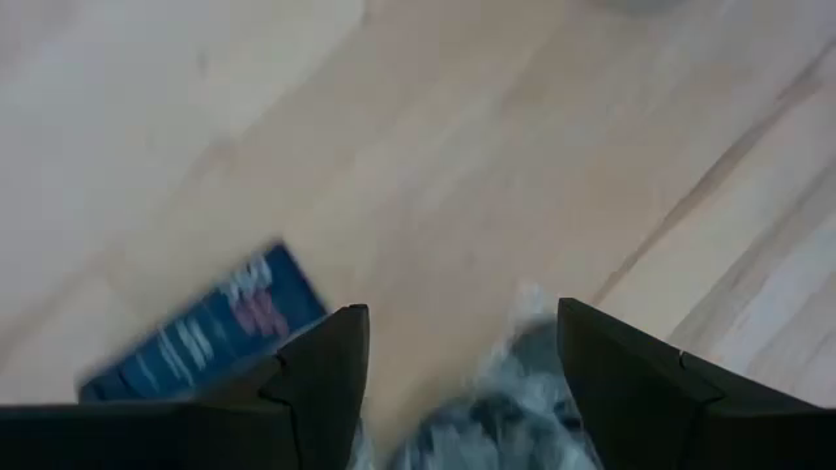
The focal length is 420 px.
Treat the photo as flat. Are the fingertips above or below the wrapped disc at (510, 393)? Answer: The fingertips appear above the wrapped disc at (510, 393) in the photo.
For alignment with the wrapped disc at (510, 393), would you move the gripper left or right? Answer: I'd say right.
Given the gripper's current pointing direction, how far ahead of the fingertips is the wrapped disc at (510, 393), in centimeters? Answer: 8.0 cm ahead.
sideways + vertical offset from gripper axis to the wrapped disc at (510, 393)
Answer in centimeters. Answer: Go 3.5 cm right and 9.3 cm down.
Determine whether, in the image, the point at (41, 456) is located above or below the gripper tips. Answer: In the image, the point at (41, 456) is below the gripper tips.
